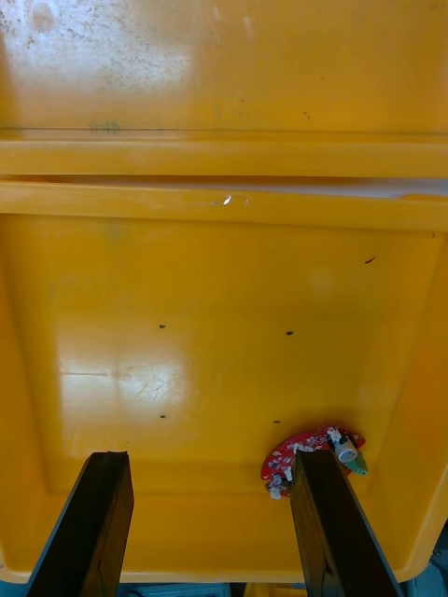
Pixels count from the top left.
The spot at (x=18, y=247) further away than the spot at (x=260, y=145)? Yes or no?
yes
Can you tell how far the spot at (x=22, y=60) is from the camera?
about 20.2 centimetres
Tell me the distance between the camera and the spot at (x=235, y=250).
about 24.8 centimetres
Along the viewing direction, how far away is the spot at (x=230, y=419)?
about 30.6 centimetres
Which of the spot at (x=220, y=42) and the spot at (x=391, y=265) is at the greater distance from the camera?
the spot at (x=391, y=265)
